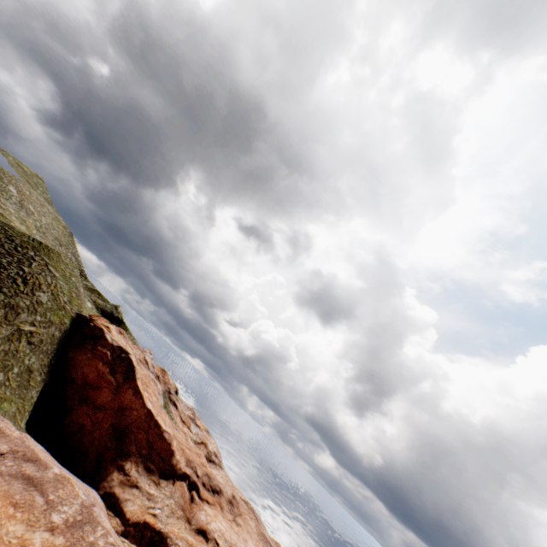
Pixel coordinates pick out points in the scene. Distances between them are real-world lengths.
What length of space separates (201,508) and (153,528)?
386 inches

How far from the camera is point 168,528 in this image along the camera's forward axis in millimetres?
27578

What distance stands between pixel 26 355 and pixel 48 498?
54.0 ft

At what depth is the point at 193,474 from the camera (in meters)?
36.9

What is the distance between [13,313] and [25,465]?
1693 cm

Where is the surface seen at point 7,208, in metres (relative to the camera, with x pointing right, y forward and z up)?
(-47.15, 48.44, 11.43)

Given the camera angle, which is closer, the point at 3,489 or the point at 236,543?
the point at 3,489

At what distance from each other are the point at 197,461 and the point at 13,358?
27.7 m

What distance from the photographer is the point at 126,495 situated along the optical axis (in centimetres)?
2816

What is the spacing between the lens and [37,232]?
55.6m

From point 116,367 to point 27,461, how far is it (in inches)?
652

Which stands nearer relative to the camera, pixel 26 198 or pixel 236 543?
pixel 236 543

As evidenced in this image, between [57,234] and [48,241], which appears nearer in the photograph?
[48,241]

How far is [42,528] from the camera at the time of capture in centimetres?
1641

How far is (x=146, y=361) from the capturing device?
153 feet

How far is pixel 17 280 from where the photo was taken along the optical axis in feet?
101

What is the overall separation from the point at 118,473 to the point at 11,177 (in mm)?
61698

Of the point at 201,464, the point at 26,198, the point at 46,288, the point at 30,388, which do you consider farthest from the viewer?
the point at 26,198

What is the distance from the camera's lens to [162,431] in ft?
115

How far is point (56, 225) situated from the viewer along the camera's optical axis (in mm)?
66062

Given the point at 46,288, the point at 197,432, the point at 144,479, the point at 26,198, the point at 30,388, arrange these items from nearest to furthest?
the point at 30,388, the point at 144,479, the point at 46,288, the point at 197,432, the point at 26,198

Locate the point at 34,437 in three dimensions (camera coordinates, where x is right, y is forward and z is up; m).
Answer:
(-22.53, 25.80, -15.44)

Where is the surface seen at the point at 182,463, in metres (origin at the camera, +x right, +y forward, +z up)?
(-12.12, 36.41, -25.31)
